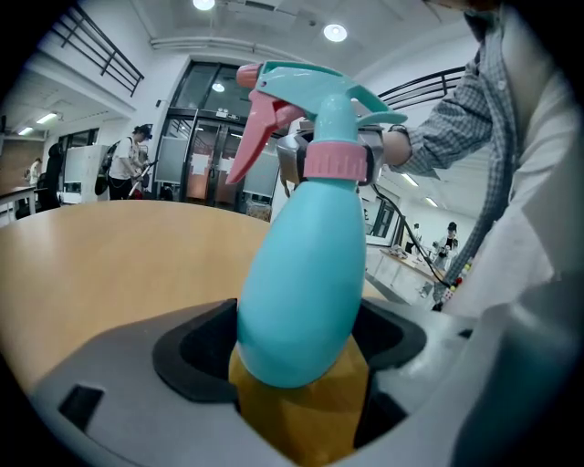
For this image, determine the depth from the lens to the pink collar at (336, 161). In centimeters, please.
roughly 5.6 cm
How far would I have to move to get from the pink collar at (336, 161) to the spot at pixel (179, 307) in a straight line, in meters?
roughly 0.187 m
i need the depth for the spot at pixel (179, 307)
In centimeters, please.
roughly 11.0 cm
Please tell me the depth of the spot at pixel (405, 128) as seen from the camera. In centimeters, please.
roughly 14.7 cm
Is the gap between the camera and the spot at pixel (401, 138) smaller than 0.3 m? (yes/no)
yes
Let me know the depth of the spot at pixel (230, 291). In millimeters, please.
roughly 160 mm
